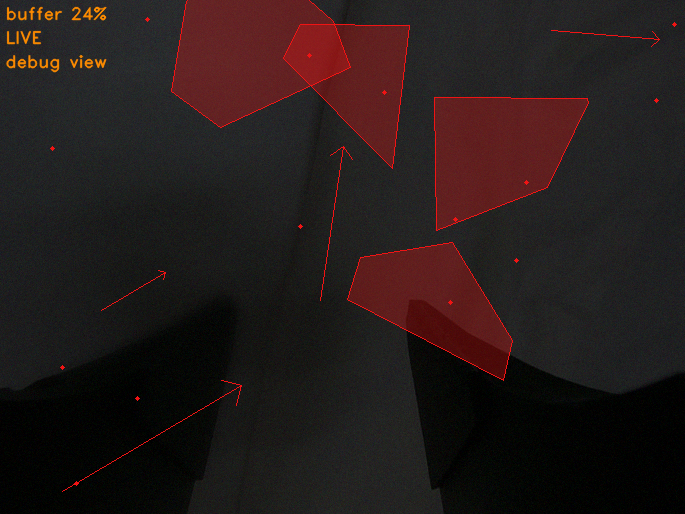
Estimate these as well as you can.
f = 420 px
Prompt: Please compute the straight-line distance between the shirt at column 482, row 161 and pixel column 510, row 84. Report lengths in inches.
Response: Approximately 1.7 inches

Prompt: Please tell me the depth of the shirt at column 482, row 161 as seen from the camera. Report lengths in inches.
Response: Approximately 9.0 inches

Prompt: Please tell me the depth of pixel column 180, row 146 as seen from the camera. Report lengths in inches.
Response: Approximately 6.7 inches

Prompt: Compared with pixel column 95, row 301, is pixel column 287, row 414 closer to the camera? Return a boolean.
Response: False

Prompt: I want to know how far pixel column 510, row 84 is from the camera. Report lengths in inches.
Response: Approximately 8.8 inches

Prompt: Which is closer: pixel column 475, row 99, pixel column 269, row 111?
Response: Pixel column 269, row 111

